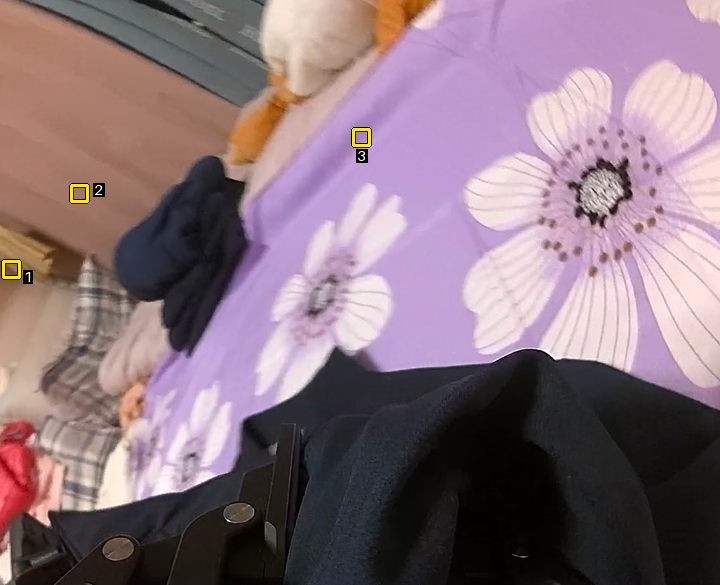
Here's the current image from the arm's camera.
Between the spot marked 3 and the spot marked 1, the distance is one hundred eighty-eight centimetres.
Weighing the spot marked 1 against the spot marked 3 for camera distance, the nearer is the spot marked 3.
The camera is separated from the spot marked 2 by one hundred twenty-nine centimetres.
